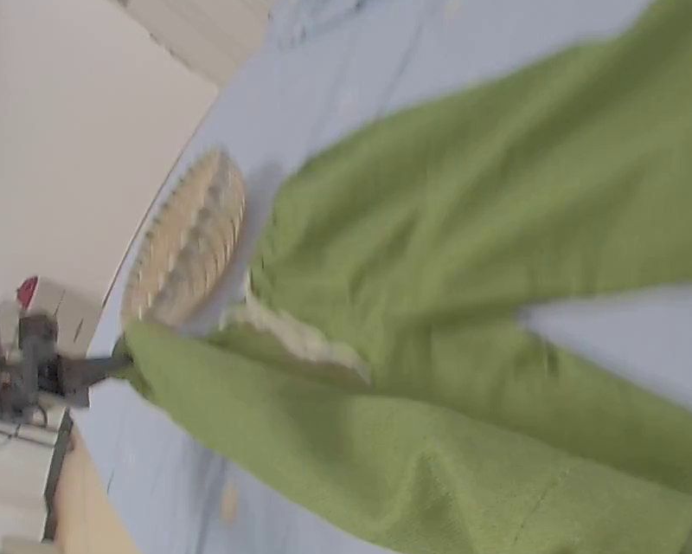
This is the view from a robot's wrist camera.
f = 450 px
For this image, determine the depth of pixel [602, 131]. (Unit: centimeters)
25.7
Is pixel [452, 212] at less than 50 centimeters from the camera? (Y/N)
Y
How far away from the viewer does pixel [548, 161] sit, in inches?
11.0
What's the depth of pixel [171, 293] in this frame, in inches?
23.1
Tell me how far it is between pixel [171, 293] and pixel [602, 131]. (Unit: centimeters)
51.6
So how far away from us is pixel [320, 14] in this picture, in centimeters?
92.5
